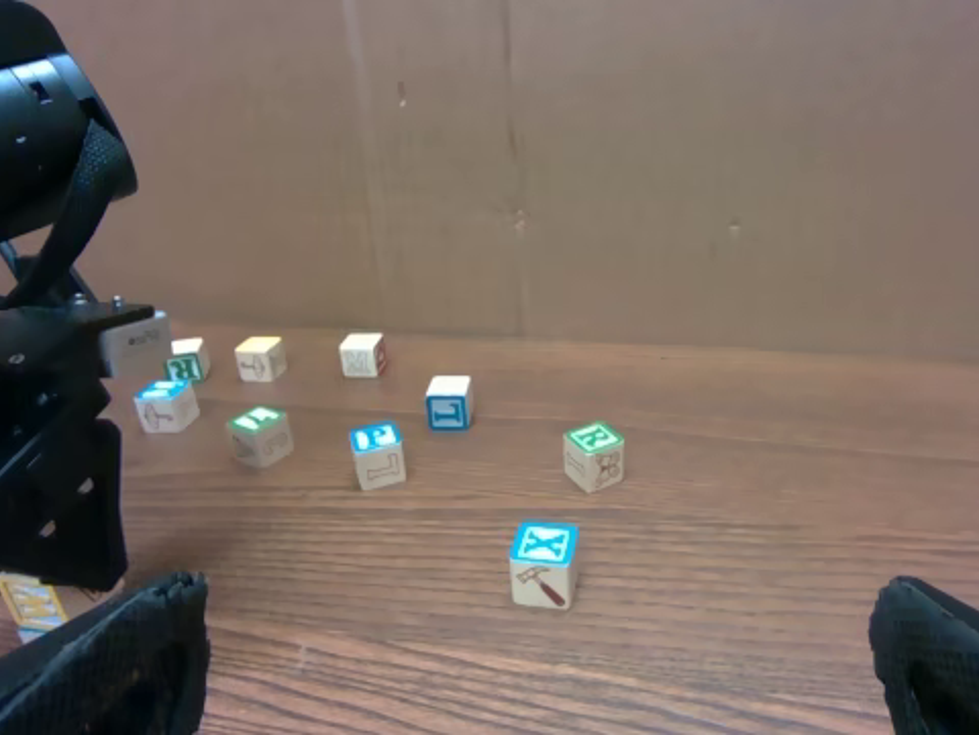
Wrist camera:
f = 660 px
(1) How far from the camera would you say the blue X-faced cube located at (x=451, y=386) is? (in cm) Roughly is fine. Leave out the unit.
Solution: 49
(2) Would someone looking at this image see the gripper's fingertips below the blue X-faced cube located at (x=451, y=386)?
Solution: yes
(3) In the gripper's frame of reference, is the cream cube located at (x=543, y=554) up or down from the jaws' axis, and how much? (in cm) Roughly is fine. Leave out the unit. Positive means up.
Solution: -15
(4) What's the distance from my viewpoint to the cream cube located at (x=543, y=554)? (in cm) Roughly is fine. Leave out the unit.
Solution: 32
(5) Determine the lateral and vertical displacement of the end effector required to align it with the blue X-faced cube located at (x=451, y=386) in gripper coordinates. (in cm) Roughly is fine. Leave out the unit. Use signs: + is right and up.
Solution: -8, -15
